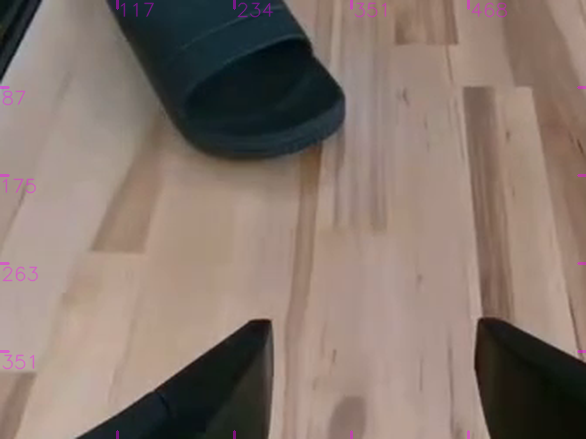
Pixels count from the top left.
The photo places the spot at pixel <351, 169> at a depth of 34 centimeters.
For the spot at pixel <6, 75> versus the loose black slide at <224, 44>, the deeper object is the spot at pixel <6, 75>.
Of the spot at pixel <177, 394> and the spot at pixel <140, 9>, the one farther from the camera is the spot at pixel <140, 9>.
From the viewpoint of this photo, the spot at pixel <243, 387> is 8 centimeters away.
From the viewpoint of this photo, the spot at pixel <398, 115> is 36 centimeters away.
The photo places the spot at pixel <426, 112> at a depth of 36 centimeters.
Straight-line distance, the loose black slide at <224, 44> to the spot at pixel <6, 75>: 18 centimeters.
